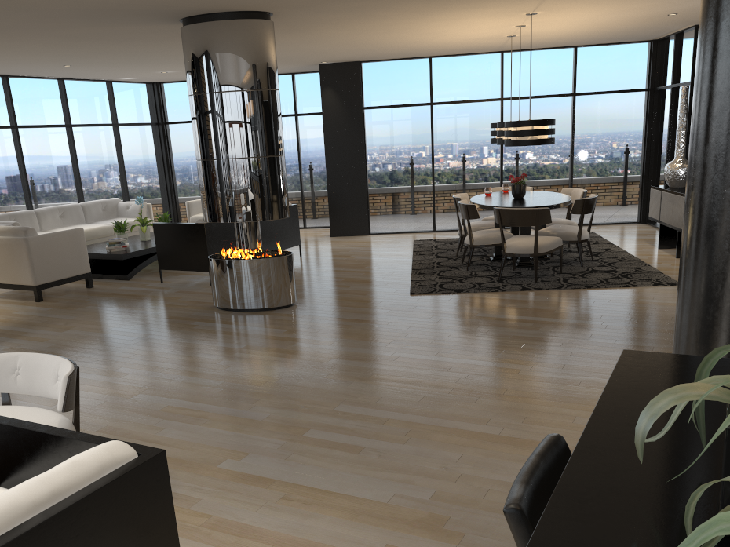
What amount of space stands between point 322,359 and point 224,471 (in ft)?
6.11

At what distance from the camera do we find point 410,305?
6.82m

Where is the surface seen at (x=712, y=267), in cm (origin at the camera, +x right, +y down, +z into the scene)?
(125, -2, 254)

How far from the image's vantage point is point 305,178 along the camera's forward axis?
42.7 ft

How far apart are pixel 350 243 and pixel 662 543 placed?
10.1 m

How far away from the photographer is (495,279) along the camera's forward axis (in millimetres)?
7710

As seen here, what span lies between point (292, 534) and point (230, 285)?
4.26m

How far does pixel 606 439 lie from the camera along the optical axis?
4.17ft

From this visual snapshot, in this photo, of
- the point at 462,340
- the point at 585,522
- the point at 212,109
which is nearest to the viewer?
the point at 585,522

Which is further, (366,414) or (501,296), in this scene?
(501,296)

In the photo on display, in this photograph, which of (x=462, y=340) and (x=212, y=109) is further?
(x=212, y=109)

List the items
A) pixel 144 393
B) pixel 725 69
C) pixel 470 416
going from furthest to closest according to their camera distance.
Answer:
pixel 144 393
pixel 470 416
pixel 725 69

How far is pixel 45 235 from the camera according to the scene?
8.01 meters

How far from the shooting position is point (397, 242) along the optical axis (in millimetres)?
10908

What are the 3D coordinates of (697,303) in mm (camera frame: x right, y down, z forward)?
(1238, 113, 2601)

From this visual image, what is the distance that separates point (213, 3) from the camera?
235 inches

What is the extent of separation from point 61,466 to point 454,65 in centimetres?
1037

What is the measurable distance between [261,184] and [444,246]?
4119 mm

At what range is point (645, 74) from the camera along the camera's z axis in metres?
11.0

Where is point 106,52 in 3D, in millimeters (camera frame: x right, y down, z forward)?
(-3067, -2606, 8493)

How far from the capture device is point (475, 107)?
11.4 m

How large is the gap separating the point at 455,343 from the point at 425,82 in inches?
270

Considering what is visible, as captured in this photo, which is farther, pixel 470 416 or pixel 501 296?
pixel 501 296
